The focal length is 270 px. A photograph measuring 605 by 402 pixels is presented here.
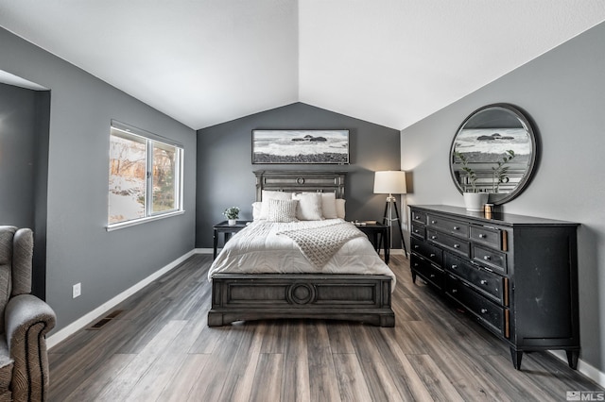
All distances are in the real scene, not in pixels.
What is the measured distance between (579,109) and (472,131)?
3.65 feet

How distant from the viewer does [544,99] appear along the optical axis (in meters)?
2.14

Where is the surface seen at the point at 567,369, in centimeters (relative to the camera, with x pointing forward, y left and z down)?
(185, -184, 117)

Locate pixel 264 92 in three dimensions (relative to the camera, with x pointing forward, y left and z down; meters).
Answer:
(4.09, 0.59, -1.67)

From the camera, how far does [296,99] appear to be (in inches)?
191

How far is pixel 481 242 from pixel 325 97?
3.23 metres

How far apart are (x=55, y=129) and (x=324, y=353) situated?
2.79 metres

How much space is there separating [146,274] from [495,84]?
15.0 feet

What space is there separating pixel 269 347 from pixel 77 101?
8.92 ft

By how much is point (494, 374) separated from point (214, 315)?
2192 mm

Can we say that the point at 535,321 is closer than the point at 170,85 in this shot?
Yes

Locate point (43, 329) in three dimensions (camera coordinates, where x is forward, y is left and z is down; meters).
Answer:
(1.32, 1.28, 0.64)

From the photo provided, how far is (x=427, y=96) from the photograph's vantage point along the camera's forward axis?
3463 mm

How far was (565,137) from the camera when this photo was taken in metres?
1.97

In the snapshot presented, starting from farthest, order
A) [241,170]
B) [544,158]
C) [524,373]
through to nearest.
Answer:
1. [241,170]
2. [544,158]
3. [524,373]

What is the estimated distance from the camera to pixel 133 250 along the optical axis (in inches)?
127

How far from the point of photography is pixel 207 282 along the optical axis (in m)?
3.53

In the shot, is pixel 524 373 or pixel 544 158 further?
pixel 544 158

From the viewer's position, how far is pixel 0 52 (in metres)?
1.79

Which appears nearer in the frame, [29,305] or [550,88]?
[29,305]

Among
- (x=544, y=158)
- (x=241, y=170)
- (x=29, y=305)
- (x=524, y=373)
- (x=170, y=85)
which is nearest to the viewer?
(x=29, y=305)

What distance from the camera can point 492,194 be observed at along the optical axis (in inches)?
105

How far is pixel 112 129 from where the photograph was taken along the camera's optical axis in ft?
9.69
